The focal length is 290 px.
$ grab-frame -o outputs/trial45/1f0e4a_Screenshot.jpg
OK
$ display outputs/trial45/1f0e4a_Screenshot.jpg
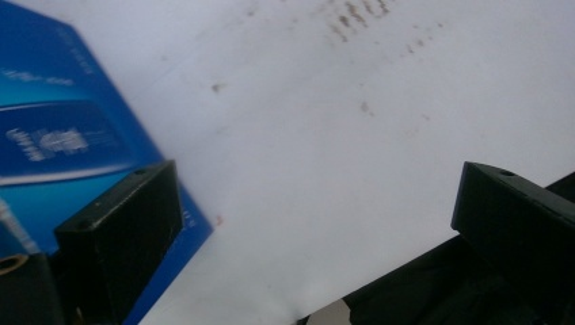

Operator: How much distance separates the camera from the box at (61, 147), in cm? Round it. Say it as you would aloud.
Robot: nineteen centimetres
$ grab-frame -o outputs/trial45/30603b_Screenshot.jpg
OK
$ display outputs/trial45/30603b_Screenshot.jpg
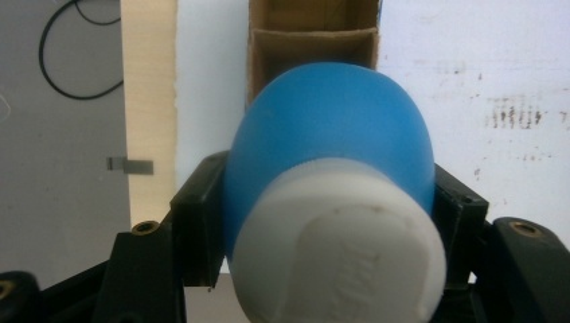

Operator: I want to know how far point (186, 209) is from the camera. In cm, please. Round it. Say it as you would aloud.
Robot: seven centimetres
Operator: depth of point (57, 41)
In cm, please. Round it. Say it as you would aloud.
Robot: ninety-three centimetres
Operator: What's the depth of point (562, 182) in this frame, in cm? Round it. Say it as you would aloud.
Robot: thirty-nine centimetres
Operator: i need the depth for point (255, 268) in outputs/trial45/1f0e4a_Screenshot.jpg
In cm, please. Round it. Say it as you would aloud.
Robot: thirty-two centimetres
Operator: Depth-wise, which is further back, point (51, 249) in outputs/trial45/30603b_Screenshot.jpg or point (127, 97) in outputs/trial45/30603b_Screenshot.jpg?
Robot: point (51, 249) in outputs/trial45/30603b_Screenshot.jpg
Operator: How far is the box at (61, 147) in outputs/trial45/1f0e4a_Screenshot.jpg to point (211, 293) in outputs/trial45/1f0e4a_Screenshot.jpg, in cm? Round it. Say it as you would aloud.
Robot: twenty-two centimetres
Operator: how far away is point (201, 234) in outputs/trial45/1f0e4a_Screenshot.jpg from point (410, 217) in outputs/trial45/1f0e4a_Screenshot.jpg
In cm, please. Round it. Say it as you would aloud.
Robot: twenty-one centimetres
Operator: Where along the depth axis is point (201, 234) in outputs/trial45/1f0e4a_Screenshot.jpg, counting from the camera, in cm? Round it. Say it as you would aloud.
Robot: twenty-nine centimetres
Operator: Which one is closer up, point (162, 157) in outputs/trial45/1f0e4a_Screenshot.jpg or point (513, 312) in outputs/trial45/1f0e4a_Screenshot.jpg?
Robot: point (162, 157) in outputs/trial45/1f0e4a_Screenshot.jpg
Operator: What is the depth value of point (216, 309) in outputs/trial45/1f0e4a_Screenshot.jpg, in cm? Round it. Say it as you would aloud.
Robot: thirty-three centimetres
